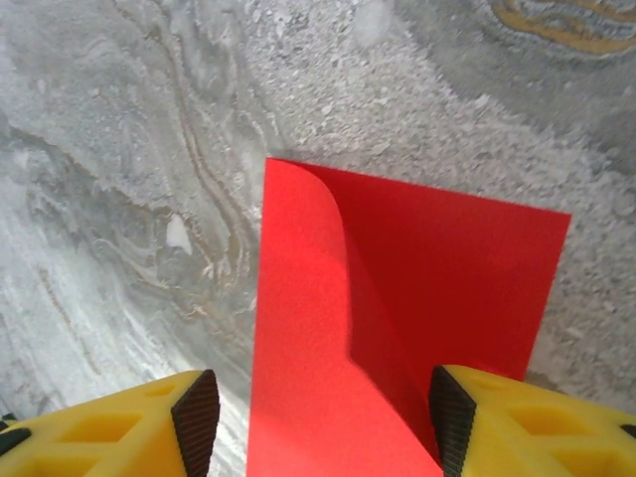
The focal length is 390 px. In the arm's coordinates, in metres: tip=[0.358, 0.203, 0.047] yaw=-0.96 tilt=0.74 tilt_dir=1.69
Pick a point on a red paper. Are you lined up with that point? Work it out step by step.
Red paper: at (392, 278)
Spot straight below the gripper: (388, 344)
Error right in the image ≈ 0.001 m
Error up in the image ≈ 0.020 m
Image right, in the arm's axes = (cos(yaw), sin(yaw)) = (cos(-0.96), sin(-0.96)) = (0.574, -0.819)
Image up, in the arm's axes = (-sin(yaw), cos(yaw)) = (0.819, 0.574)
Move = error right × image right + error up × image up = 0.001 × (0.574, -0.819) + 0.020 × (0.819, 0.574) = (0.017, 0.011) m
Target = tip + move = (0.358, 0.203) + (0.017, 0.011) = (0.375, 0.214) m
Length of the move = √(0.017² + 0.011²) = 0.02025 m
Lined up (within 0.02 m)? 0.02025 ≥ 0.02, so no
